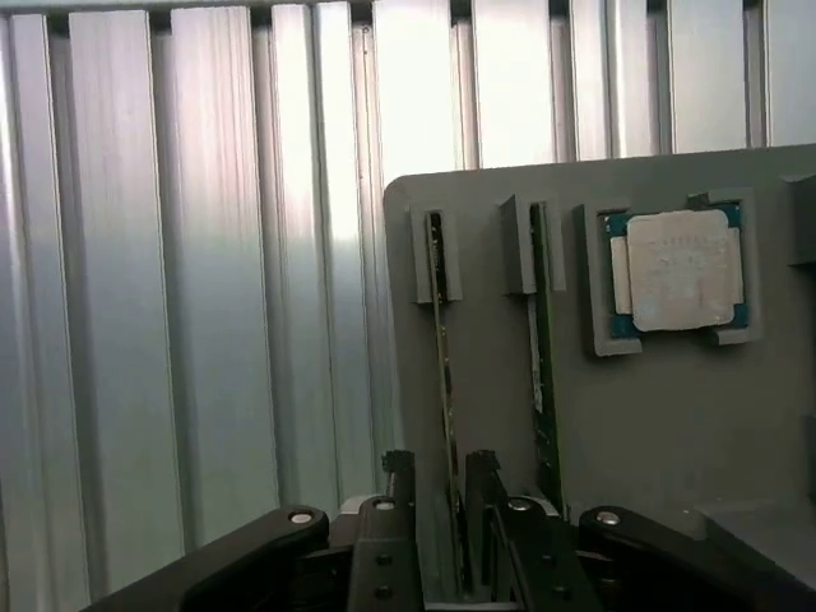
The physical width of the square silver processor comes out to 4.1cm.
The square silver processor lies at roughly 18.4cm from the camera.
